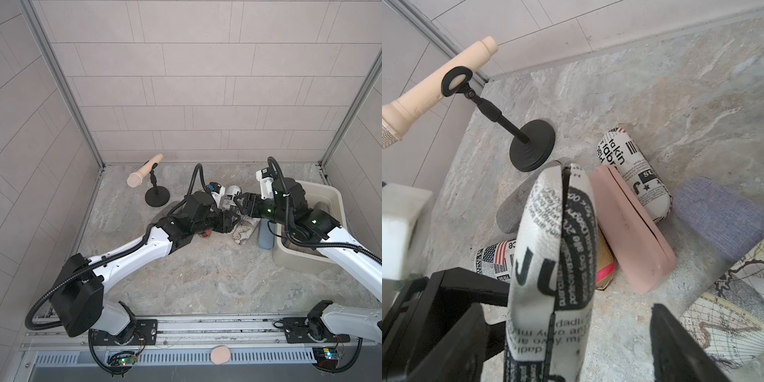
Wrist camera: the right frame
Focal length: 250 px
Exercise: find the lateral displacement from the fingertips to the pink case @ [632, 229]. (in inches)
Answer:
My estimate is 3in to the right.
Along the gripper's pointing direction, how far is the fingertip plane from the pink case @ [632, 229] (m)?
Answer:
Estimated 0.19m.
